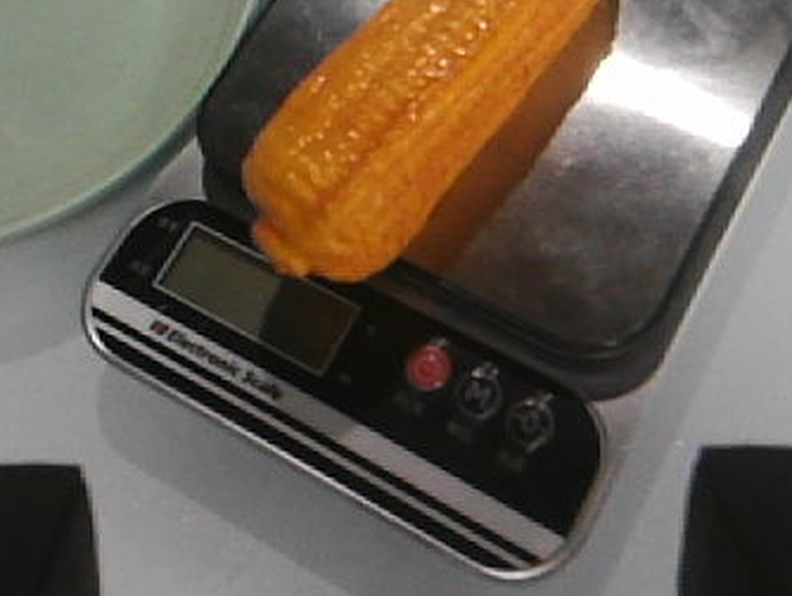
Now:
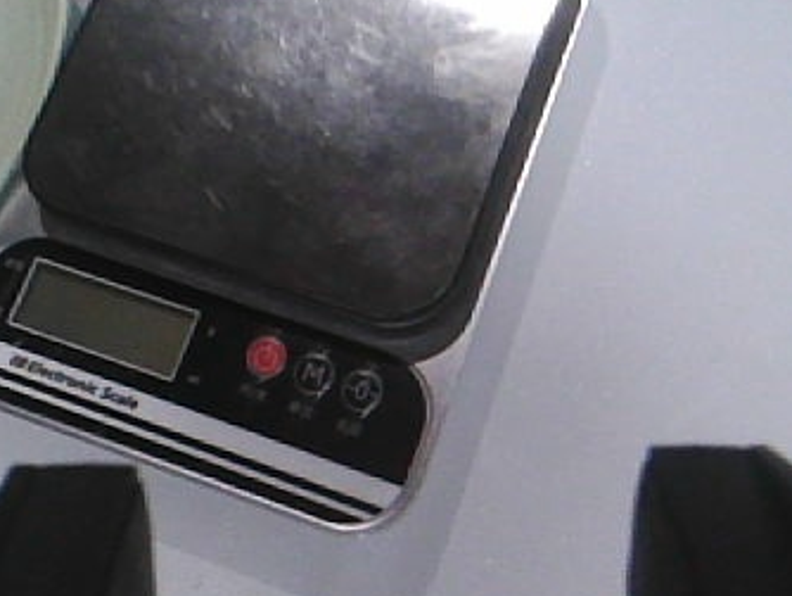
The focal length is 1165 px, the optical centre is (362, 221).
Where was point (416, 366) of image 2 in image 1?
[593, 406]
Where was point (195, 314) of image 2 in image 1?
[355, 308]
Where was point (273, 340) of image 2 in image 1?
[438, 351]
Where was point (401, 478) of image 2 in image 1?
[565, 528]
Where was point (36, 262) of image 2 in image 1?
[192, 226]
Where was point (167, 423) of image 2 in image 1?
[310, 422]
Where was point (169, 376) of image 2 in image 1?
[319, 370]
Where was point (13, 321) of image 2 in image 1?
[158, 284]
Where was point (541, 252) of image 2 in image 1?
[734, 308]
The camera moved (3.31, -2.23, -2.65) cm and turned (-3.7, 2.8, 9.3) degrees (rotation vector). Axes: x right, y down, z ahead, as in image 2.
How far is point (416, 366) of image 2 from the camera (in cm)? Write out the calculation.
Match in image 1: (593, 406)
Lens distortion: small
Corrected for the turn = (593, 406) rotated by (3.7, -2.8, -9.3) degrees = (553, 294)
Disparity in x = 553 - 416 = 137 px
Pixels from centre = 553 - 362 = 191 px
Depth = (focal length * move right - pixels from centre * move ahead) / disparity = (1165 * 3.31 - 191 * (-2.65)) / 137 = (3856.15 - (-506.15)) / 137 = 4362.3 / 137 = 31.8 cm
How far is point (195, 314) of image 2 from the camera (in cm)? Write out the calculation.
Match in image 1: (355, 308)
Lens distortion: small
Corrected for the turn = (355, 308) rotated by (3.7, -2.8, -9.3) degrees = (306, 238)
Disparity in x = 306 - 195 = 111 px
Pixels from centre = 306 - 362 = -56 px
Depth = (focal length * move right - pixels from centre * move ahead) / disparity = (1165 * 3.31 - (-56) * (-2.65)) / 111 = (3856.15 - 148.4) / 111 = 3707.75 / 111 = 33.4 cm
